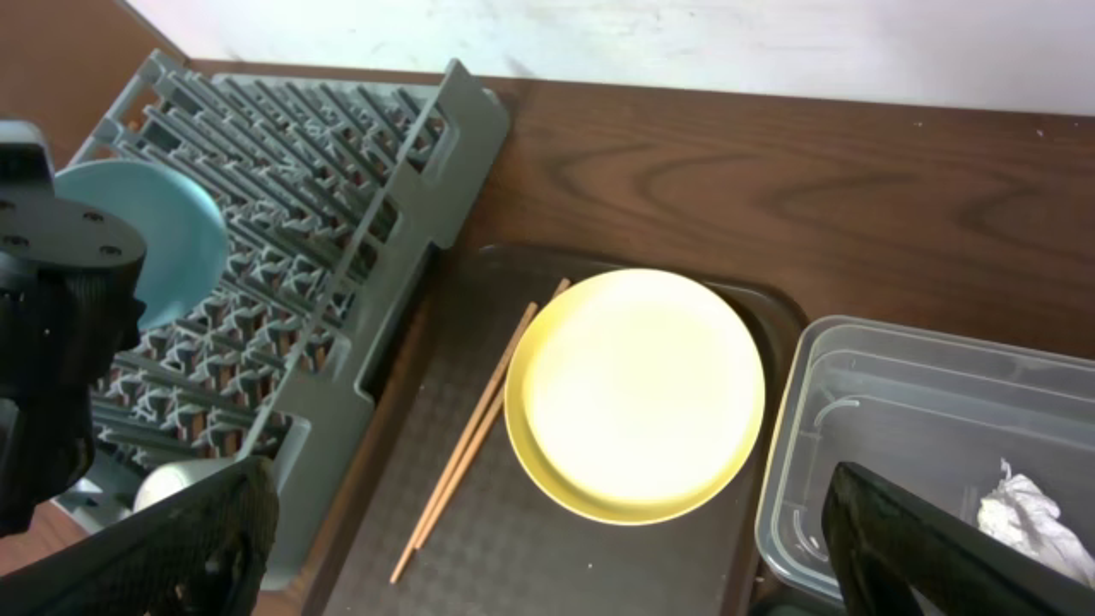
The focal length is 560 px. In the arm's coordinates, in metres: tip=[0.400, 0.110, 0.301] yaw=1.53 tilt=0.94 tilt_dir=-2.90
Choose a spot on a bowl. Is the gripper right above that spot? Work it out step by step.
Bowl: at (163, 242)
Spot straight below the gripper: (712, 563)
Error right in the image ≈ -0.308 m
Error up in the image ≈ 0.185 m
Image right, in the arm's axes = (cos(yaw), sin(yaw)) = (cos(1.53), sin(1.53)) = (0.041, 0.999)
Image up, in the arm's axes = (-sin(yaw), cos(yaw)) = (-0.999, 0.041)
Move = error right × image right + error up × image up = -0.308 × (0.041, 0.999) + 0.185 × (-0.999, 0.041) = (-0.197, -0.300) m
New position = tip + move = (0.400, 0.110) + (-0.197, -0.300) = (0.203, -0.190) m
Length of the move = √((-0.197)² + (-0.300)²) = 0.359 m
Lined up (within 0.02 m)? 0.359 ≥ 0.02, so no
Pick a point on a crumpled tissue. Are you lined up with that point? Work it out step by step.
Crumpled tissue: at (1027, 515)
Spot straight below the gripper: (712, 563)
Error right in the image ≈ 0.165 m
Error up in the image ≈ 0.023 m
Image right, in the arm's axes = (cos(yaw), sin(yaw)) = (cos(1.53), sin(1.53)) = (0.041, 0.999)
Image up, in the arm's axes = (-sin(yaw), cos(yaw)) = (-0.999, 0.041)
Move = error right × image right + error up × image up = 0.165 × (0.041, 0.999) + 0.023 × (-0.999, 0.041) = (-0.016, 0.166) m
New position = tip + move = (0.400, 0.110) + (-0.016, 0.166) = (0.384, 0.276) m
Length of the move = √((-0.016)² + 0.166²) = 0.167 m
Lined up (within 0.02 m)? 0.167 ≥ 0.02, so no
